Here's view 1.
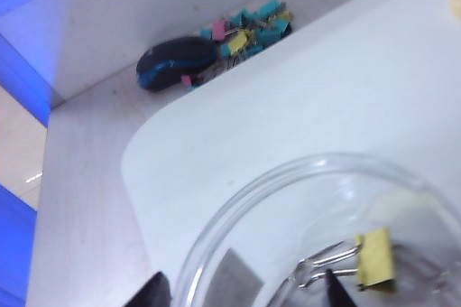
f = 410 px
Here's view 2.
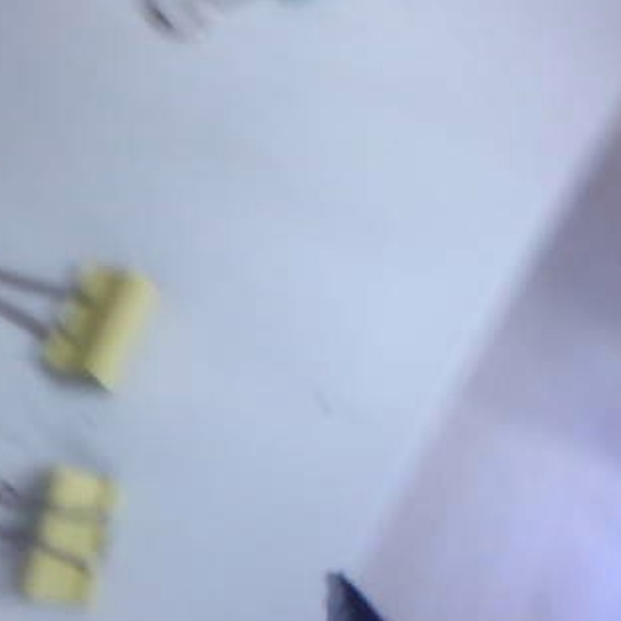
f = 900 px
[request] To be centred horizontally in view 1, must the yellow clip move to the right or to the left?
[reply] left
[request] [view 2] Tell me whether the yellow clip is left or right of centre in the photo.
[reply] left
